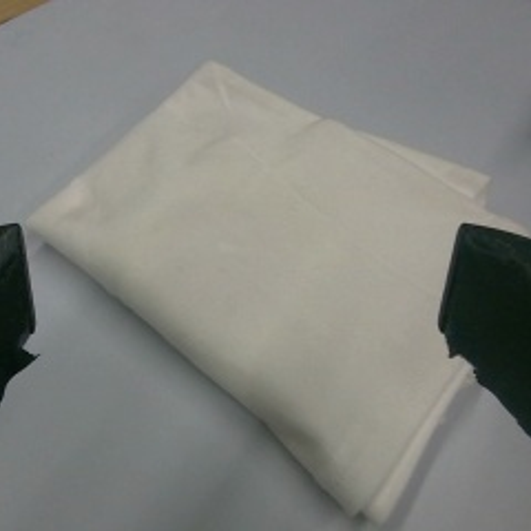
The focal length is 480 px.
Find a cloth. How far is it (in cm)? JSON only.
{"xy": [266, 290], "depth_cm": 18.8}
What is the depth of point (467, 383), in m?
0.192
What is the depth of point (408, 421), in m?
0.163
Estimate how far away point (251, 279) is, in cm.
19.1
